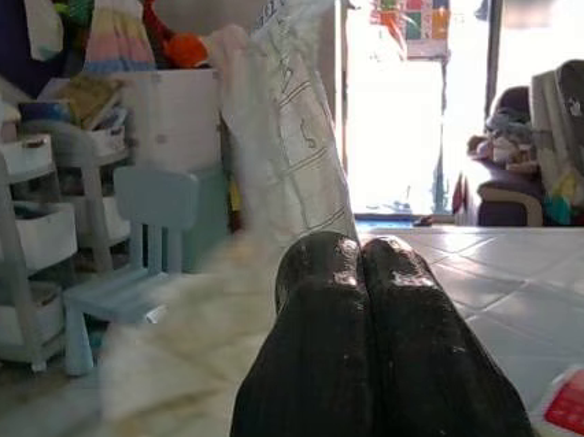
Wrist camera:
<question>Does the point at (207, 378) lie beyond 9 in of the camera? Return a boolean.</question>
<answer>False</answer>
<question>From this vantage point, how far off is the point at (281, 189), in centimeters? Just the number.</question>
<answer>14</answer>
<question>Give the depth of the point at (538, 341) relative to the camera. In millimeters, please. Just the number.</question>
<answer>494</answer>
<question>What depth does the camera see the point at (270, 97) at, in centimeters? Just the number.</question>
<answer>14</answer>
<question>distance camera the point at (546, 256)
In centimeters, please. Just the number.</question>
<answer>71</answer>
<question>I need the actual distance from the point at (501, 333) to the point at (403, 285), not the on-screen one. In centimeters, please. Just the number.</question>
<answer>48</answer>
